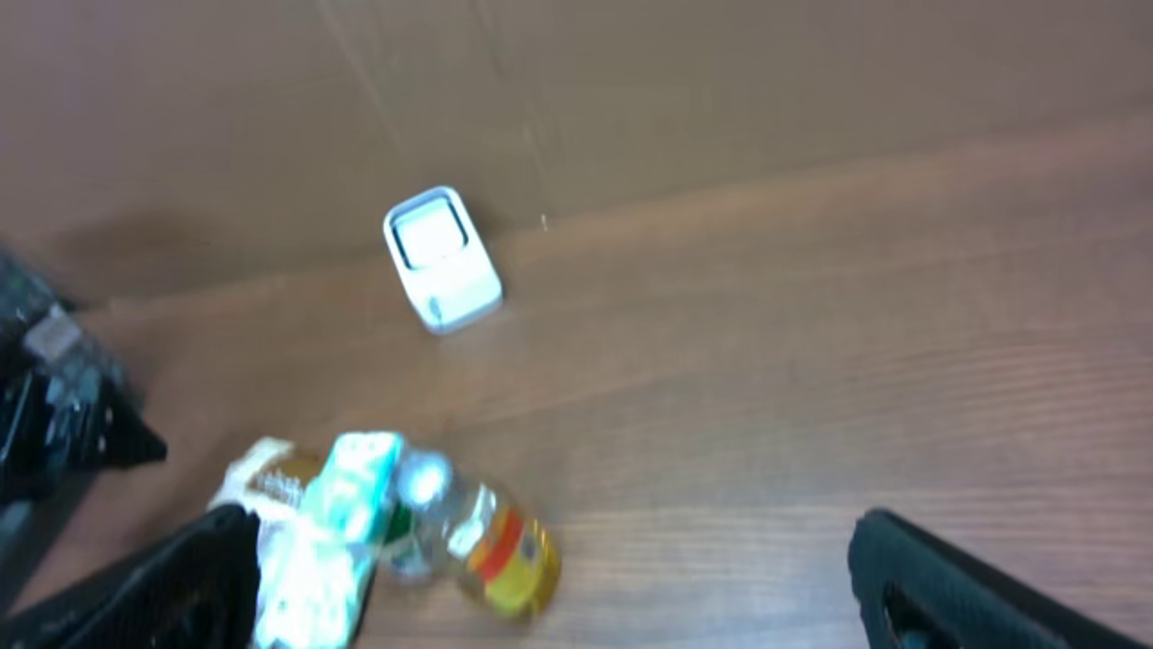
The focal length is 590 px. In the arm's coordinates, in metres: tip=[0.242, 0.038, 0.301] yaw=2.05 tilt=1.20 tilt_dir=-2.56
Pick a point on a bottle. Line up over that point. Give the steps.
Bottle: pixel (481, 539)
Spot straight below the gripper: below the picture
Error right in the picture ≈ -0.109 m
Error up in the picture ≈ 0.095 m
Picture right, in the arm's axes = (cos(yaw), sin(yaw)) = (cos(2.05), sin(2.05)) = (-0.461, 0.887)
Picture up, in the arm's axes = (-sin(yaw), cos(yaw)) = (-0.887, -0.461)
Move = error right · picture right + error up · picture up = -0.109 · (-0.461, 0.887) + 0.095 · (-0.887, -0.461) = (-0.034, -0.140) m
Target = tip + move = (0.242, 0.038) + (-0.034, -0.140) = (0.208, -0.102) m
Length of the move = √((-0.034)² + (-0.140)²) = 0.144 m
Already lined up (within 0.02 m)? 0.144 ≥ 0.02, so no
